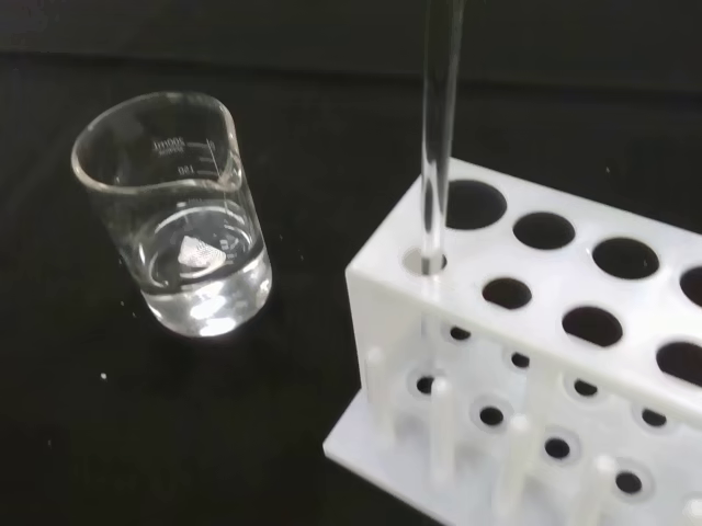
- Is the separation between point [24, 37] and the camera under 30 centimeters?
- no
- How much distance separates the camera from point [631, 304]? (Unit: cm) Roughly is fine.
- Roughly 21 centimeters.
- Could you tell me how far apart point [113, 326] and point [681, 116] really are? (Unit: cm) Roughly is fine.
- 35 centimeters
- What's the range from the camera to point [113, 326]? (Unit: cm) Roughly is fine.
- Point [113, 326] sits about 34 centimeters away.
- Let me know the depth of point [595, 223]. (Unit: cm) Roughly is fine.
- Roughly 24 centimeters from the viewpoint.
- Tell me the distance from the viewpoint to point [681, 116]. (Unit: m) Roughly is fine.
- It's about 0.41 meters away.
